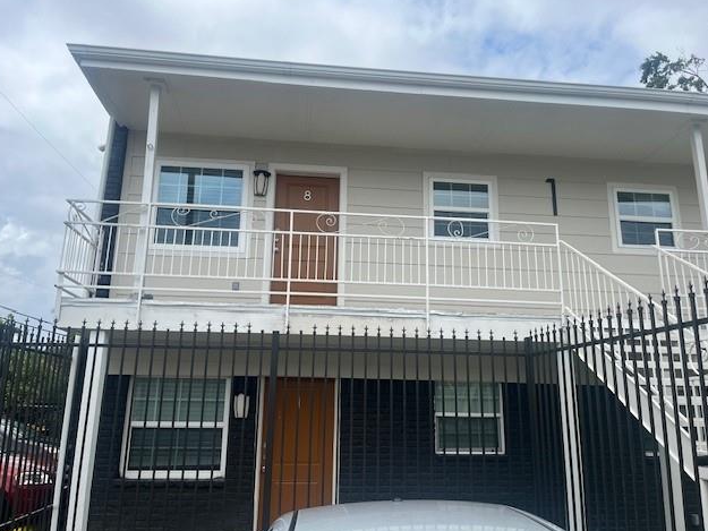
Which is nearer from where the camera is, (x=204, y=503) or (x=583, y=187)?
(x=204, y=503)

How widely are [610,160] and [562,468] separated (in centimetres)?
534

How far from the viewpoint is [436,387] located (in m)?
7.66

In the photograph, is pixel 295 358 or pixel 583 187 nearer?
pixel 295 358

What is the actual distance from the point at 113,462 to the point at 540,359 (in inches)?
207

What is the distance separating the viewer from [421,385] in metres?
7.70

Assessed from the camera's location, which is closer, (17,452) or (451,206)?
(17,452)

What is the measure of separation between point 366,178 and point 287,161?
1.19 m

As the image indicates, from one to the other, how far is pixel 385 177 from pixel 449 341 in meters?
2.81

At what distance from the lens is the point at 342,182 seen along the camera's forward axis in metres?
8.27

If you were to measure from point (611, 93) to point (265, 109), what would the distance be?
14.5ft

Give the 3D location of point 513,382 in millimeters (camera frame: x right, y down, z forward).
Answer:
(2127, 1554, 7505)

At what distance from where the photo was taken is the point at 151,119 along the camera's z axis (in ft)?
22.1

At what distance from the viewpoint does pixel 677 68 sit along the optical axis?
740 inches

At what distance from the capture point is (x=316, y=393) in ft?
25.1

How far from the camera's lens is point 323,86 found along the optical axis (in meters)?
6.90

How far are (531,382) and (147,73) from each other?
218 inches

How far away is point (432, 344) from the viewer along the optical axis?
6.80 metres

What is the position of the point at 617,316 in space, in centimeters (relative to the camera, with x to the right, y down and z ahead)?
(173, 33, 369)

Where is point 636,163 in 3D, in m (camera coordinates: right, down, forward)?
(4.38, -1.58, 8.76)

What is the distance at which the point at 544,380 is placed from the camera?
5391 mm

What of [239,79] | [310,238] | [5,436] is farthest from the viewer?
[310,238]

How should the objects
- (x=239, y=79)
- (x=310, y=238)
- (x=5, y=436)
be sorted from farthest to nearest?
(x=310, y=238)
(x=239, y=79)
(x=5, y=436)
